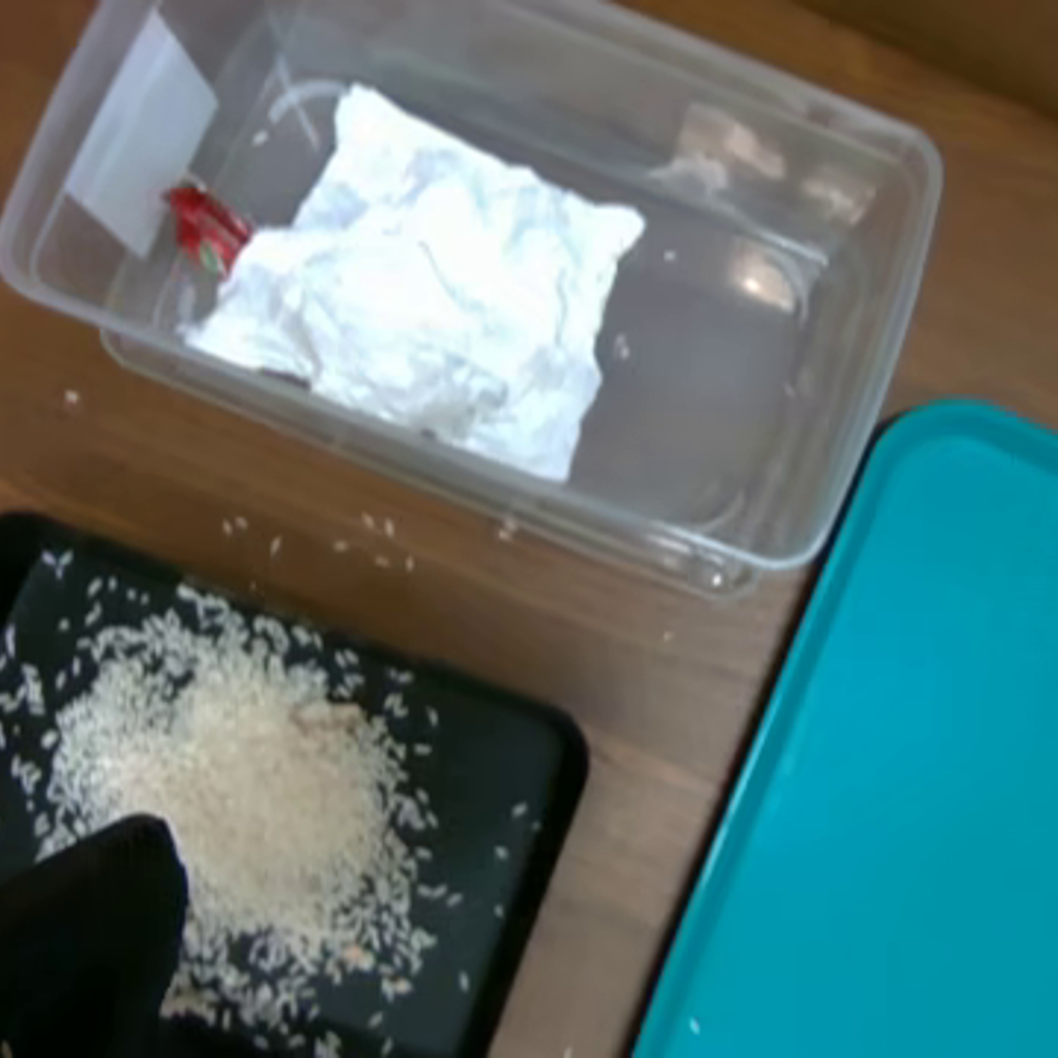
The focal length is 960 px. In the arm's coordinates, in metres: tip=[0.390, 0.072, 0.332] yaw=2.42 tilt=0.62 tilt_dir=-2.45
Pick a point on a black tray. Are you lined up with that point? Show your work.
Black tray: pixel (501, 774)
Spot straight below the gripper: (557, 726)
Gap right in the picture ≈ -0.025 m
Gap up in the picture ≈ -0.020 m
Picture right, in the arm's axes = (cos(yaw), sin(yaw)) = (cos(2.42), sin(2.42)) = (-0.751, 0.661)
Picture up, in the arm's axes = (-sin(yaw), cos(yaw)) = (-0.661, -0.751)
Move = gap right · picture right + gap up · picture up = -0.025 · (-0.751, 0.661) + (-0.020) · (-0.661, -0.751) = (0.032, -0.002) m
New position = tip + move = (0.390, 0.072) + (0.032, -0.002) = (0.422, 0.070) m
Distance to move = √(0.032² + (-0.002)²) = 0.032 m
Lined up (within 0.02 m)? 0.032 ≥ 0.02, so no
